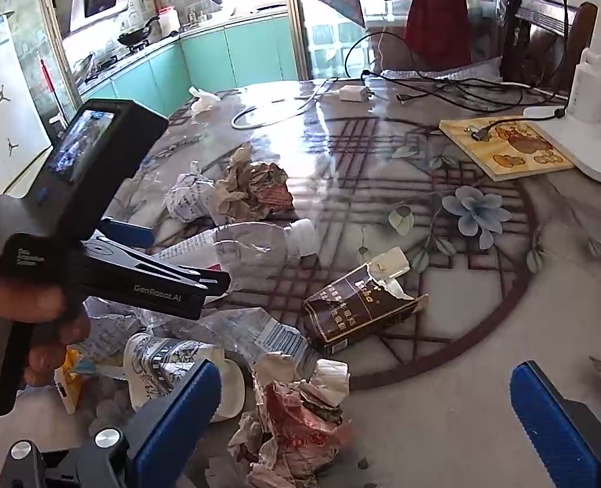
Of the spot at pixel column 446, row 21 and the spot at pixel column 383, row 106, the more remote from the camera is the spot at pixel column 446, row 21.
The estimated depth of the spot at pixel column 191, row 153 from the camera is 0.56 m.
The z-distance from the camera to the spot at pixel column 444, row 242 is 0.31 m.
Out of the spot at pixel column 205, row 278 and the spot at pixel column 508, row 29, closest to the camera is the spot at pixel column 205, row 278.
